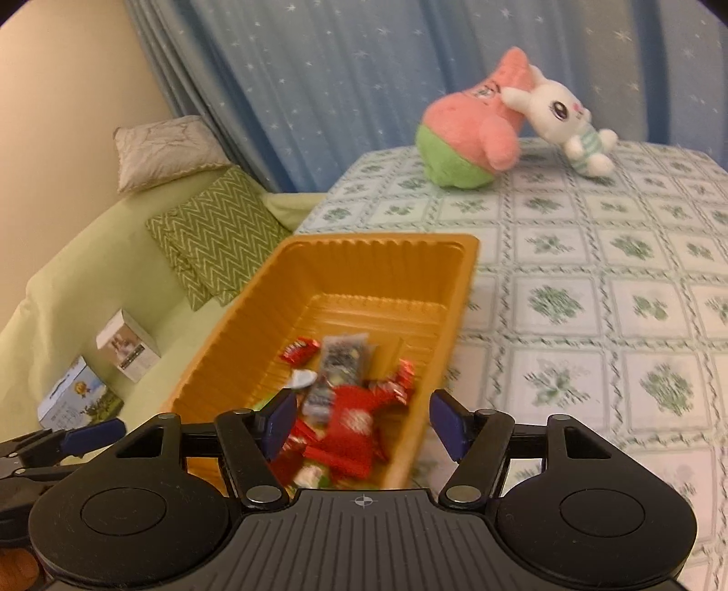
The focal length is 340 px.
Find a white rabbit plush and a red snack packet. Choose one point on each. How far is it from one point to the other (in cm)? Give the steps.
White rabbit plush: at (554, 113), depth ≈ 34.7 cm
Red snack packet: at (296, 353), depth ≈ 31.3 cm
Gap in the image plane ≈ 44.5 cm
Depth gap = 34.7 − 31.3 = 3.4 cm
Total distance = √(gap in the image plane² + depth gap²) = √(44.5² + 3.4²) = 44.6 cm
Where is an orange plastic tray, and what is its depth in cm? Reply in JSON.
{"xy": [398, 288], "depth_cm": 33.9}
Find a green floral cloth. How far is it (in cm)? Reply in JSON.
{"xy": [597, 310], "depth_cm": 25.9}
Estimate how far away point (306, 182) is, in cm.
126.0
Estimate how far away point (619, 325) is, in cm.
23.9
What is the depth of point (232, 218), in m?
1.08
